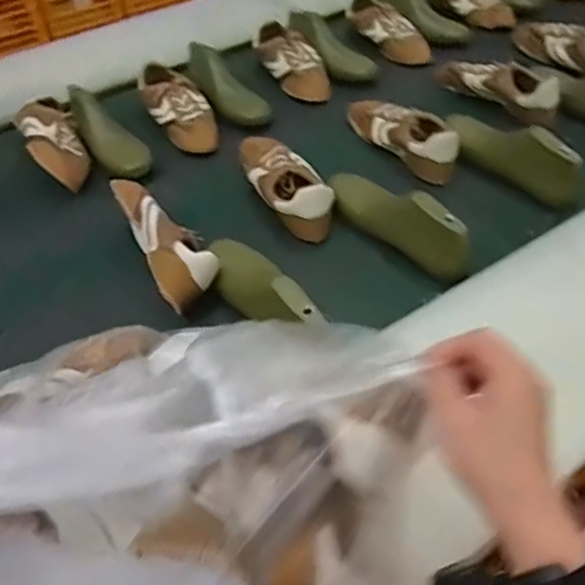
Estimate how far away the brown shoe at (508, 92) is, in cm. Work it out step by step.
Edge pixels: (438, 66), (557, 109)
Actual span across the line of sight ~ 23.5 cm
Span in pixels = sqrt((557 - 438)**2 + (109 - 66)**2) = 127 px
Focal length ~ 590 px
Distance from the camera = focal length * actual span / span in pixels = 590 * 23.5 / 127 = 109.2 cm
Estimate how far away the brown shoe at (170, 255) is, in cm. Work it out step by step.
Edge pixels: (109, 181), (205, 291)
Actual span across the line of sight ~ 20.4 cm
Span in pixels = sqrt((205 - 109)**2 + (291 - 181)**2) = 146 px
Distance from the camera = focal length * actual span / span in pixels = 590 * 20.4 / 146 = 82.4 cm
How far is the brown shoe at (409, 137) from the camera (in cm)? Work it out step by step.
Edge pixels: (350, 103), (452, 174)
Actual span across the line of sight ~ 21.4 cm
Span in pixels = sqrt((452 - 350)**2 + (174 - 103)**2) = 124 px
Distance from the camera = focal length * actual span / span in pixels = 590 * 21.4 / 124 = 101.8 cm
